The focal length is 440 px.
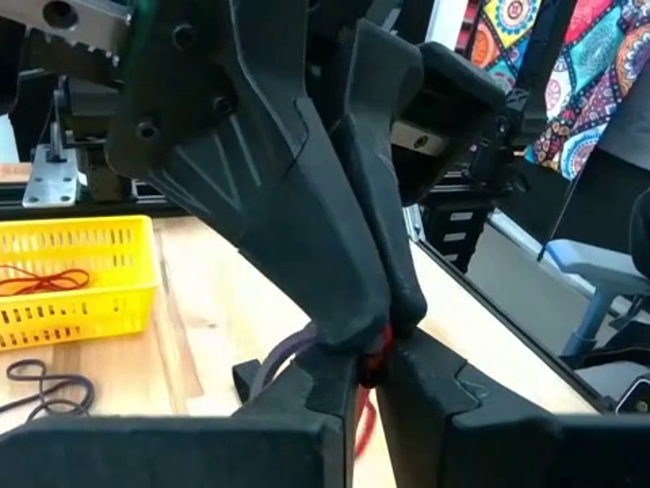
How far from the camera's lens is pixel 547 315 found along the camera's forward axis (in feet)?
6.403

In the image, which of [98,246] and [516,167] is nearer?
[98,246]

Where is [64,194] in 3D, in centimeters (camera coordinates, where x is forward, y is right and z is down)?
(49.7, -29.7, -5.6)

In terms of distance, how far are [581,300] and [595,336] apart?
4.881 ft

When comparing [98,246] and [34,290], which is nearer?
[34,290]

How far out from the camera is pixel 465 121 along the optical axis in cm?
16.8

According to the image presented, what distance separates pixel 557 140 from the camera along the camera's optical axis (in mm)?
2249

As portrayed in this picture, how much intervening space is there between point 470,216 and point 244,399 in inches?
21.63

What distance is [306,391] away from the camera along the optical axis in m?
0.064

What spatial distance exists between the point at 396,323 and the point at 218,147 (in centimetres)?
5.7

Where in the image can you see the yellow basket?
(38, 293)

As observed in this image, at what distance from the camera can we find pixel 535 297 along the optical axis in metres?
2.063

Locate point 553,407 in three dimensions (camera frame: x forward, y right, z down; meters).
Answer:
(0.363, 0.191, 0.137)

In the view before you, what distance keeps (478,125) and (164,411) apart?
27.1cm

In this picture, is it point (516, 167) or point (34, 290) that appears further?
point (516, 167)

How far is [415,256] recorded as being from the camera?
1.797ft

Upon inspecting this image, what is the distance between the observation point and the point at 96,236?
0.407m

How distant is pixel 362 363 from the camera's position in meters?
0.085
